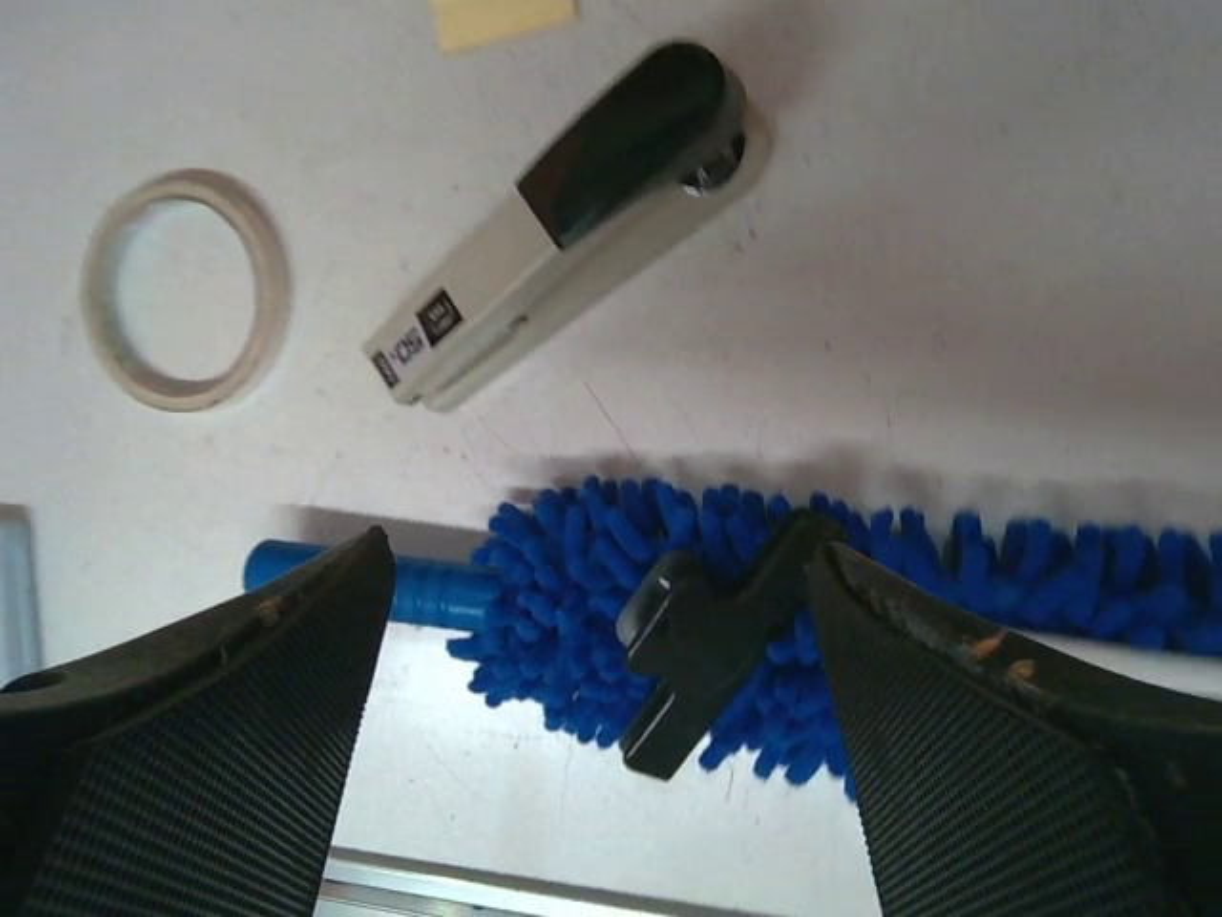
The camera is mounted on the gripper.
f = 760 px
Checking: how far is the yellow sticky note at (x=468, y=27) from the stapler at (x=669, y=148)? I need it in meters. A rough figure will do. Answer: 0.12 meters.
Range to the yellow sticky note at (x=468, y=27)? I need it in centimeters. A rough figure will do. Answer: 27 centimeters.
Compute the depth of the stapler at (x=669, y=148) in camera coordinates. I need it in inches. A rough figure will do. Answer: 8 inches.
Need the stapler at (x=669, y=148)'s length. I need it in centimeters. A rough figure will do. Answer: 14 centimeters.
